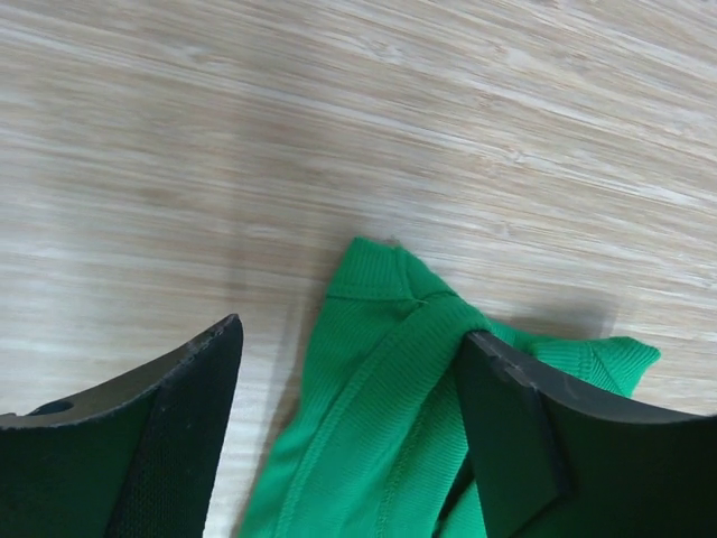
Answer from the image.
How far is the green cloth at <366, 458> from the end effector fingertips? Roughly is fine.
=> 5 cm
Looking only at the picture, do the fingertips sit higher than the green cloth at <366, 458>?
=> yes
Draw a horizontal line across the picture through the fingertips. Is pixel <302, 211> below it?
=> no
